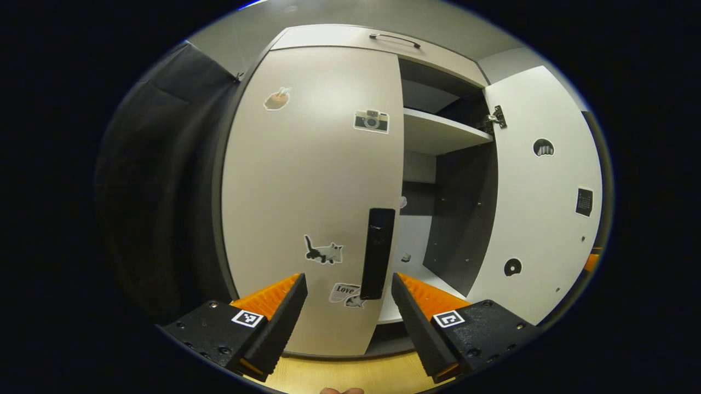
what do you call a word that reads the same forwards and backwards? a palindrome
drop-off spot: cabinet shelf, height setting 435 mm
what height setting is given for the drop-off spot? the height setting is 435 mm.
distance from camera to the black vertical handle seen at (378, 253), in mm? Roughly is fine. roughly 189 mm
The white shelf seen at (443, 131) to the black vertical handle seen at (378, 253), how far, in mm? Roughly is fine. roughly 301 mm
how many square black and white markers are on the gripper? two markers
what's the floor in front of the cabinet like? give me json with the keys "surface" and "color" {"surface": "floor", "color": "yellowish tan"}
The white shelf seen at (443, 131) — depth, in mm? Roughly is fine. roughly 298 mm
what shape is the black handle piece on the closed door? it's a tall, narrow rectangle.
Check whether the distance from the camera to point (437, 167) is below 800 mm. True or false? true
